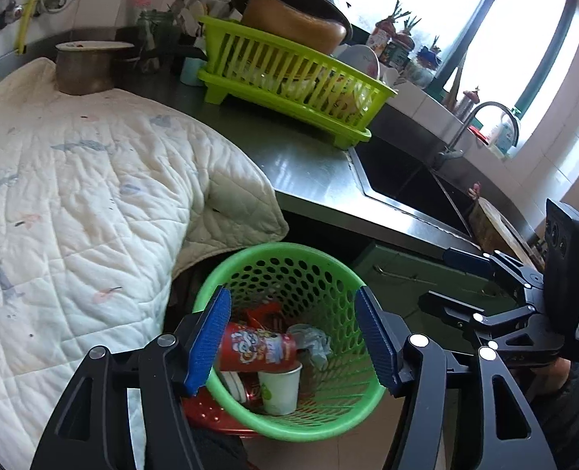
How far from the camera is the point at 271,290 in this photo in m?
0.43

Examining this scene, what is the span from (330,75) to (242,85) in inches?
6.77

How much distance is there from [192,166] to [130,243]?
0.14 metres

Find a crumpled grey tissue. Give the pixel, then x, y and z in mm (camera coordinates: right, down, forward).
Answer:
[313,340], at (38, 168, 374)

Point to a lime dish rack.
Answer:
[290,77]

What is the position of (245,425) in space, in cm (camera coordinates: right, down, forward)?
(-4.4, 18.8, 19.1)

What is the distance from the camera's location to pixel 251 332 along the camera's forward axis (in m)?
0.33

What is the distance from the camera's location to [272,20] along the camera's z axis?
1.085ft

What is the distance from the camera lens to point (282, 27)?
13.36 inches

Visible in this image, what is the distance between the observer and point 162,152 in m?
0.27

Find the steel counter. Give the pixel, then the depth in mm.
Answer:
[310, 171], 415 mm

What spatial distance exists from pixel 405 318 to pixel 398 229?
42.5 cm

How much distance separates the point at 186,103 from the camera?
16.24 inches

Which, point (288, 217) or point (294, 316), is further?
point (294, 316)

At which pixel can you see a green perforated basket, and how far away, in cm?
[290,257], 37.5 cm

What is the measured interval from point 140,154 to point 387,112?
2.489 ft

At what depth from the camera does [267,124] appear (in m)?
0.47

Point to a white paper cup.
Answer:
(279, 387)

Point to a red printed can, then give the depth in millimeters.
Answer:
(258,346), 316 millimeters

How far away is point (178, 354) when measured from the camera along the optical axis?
0.240 feet

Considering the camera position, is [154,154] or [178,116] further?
[178,116]

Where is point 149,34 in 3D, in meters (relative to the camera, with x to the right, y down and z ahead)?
(-0.345, -0.483, 0.389)
